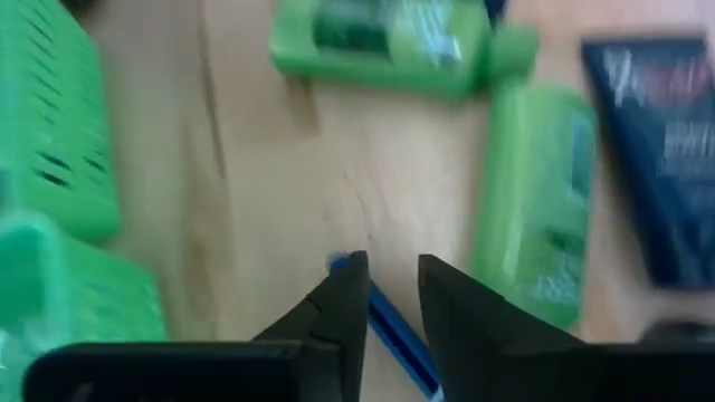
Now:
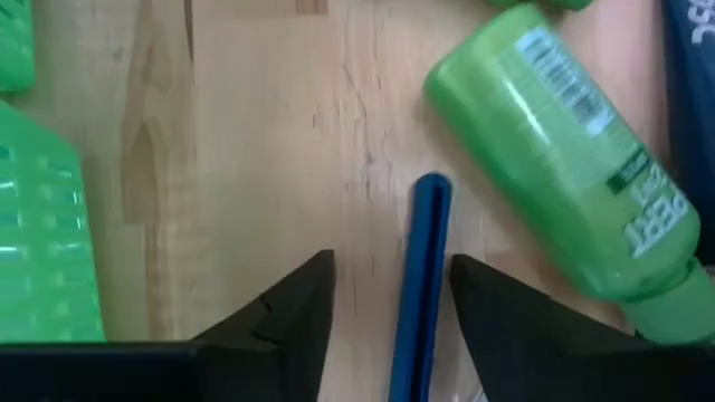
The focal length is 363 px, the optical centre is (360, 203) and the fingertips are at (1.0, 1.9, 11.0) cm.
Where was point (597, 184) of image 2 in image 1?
[539, 226]
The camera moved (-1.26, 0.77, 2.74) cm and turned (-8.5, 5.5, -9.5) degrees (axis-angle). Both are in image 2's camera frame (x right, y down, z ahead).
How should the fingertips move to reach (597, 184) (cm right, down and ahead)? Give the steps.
In image 1: (539, 226)
Lens distortion: small
Corrected for the turn = (539, 226) rotated by (8.5, -5.5, 9.5) degrees = (495, 198)
Disparity in x = 495 - 597 = -102 px
Pixels from centre = 495 - 360 = 135 px
Depth = (focal length · move right - pixels from centre · move ahead) / disparity = (363 · (-1.26) - 135 · 2.74) / (-102) = (-457.38 - 369.9) / (-102) = -827.28 / (-102) = 8.1 cm
Right of the camera = (x - centre x) · depth / focal length = (597 - 360) · 8.1 / 363 = 5.3 cm
Down from the camera = (y - centre y) · depth / focal length = (184 - 203) · 8.1 / 363 = -0.4 cm
Offset = (right, down, depth) - fingertips = (5.3, -0.4, 8.1) - (1.0, 1.9, 11.0) = (4.3, -2.3, -2.9) cm
Would the fingertips close on that exact spot? no
